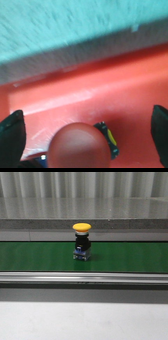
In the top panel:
Prompt: Work out how much the end effector should move sideways and vertically to point at the red-capped button at (75, 144). Measure in centimetres.
Response: Left 0.8 centimetres, down 0.3 centimetres.

Prompt: What's the distance between the gripper's fingertips and the red tray at (139, 90)?
A: 4.9 centimetres
B: 7.7 centimetres
Response: B

